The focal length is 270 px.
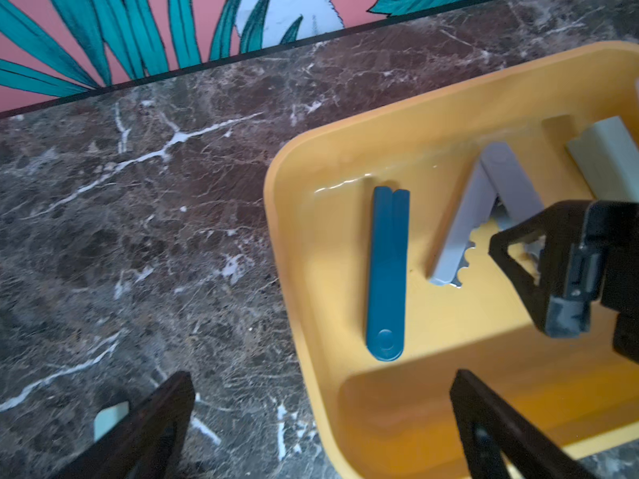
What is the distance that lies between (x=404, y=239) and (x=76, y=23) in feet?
1.363

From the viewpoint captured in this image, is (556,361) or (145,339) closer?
(556,361)

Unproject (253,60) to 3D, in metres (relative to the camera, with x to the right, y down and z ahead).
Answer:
(-0.083, -0.210, 0.332)

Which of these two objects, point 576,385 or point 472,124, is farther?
point 472,124

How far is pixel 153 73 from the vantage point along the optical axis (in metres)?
0.362

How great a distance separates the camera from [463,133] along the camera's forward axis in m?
0.271

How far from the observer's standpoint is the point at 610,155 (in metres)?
0.236

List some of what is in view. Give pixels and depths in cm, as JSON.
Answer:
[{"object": "brown marble worktop", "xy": [109, 249], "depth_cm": 28.5}, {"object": "yellow storage box", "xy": [274, 215], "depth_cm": 20.4}]

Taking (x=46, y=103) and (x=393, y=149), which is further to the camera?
(x=46, y=103)

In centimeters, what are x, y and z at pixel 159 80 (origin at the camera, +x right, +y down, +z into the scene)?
(-20.1, -18.7, 33.4)

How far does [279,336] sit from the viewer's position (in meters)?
0.254

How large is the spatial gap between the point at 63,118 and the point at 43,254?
162 mm

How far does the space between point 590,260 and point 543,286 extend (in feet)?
0.074

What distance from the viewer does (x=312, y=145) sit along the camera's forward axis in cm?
22.4

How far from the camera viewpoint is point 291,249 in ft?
0.751

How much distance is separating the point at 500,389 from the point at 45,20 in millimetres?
560

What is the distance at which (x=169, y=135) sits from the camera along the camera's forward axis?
31.4 cm

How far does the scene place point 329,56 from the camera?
0.327 m
